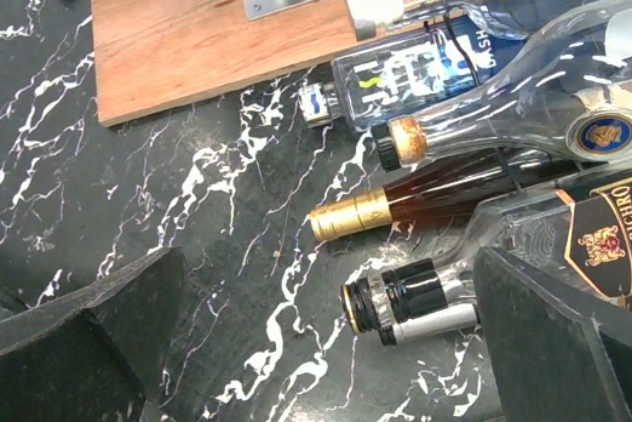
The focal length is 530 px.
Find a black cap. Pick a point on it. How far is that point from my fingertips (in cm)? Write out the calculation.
Where the fingertips would meet: at (328, 256), depth ≈ 14.9 cm
Black cap: at (381, 133), depth ≈ 29.8 cm
Forward = object depth - fingertip depth = 29.8 - 14.9 = 14.9 cm
Right of the fingertips ≈ 2.8 cm
Down from the fingertips ≈ -5.0 cm
Total distance = √(forward² + right² + down²) = √(14.9² + 2.8² + (-5.0)²) = 16.0 cm
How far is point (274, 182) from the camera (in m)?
0.49
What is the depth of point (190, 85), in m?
0.52
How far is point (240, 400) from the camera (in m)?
0.43
